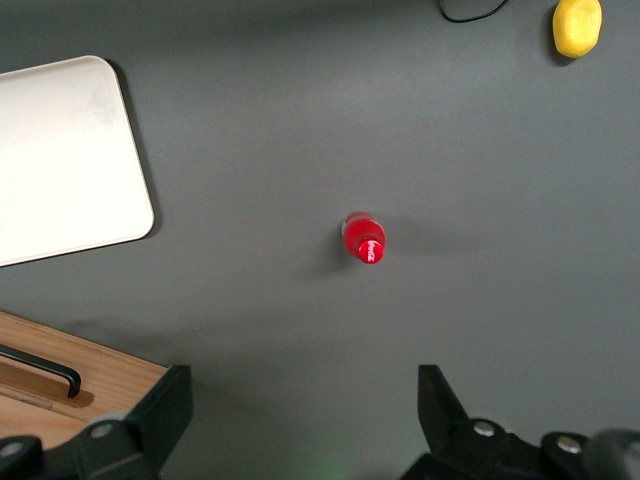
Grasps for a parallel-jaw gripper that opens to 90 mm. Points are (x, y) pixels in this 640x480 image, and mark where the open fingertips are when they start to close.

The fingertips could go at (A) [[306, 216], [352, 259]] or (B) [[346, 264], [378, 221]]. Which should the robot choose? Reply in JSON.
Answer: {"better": "B", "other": "finger_hits_object"}

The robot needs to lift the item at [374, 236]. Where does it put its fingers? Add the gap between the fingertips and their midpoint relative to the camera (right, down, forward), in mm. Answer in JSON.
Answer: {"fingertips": [[345, 256], [383, 231]], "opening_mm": 56, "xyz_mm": [48, 4, 466]}

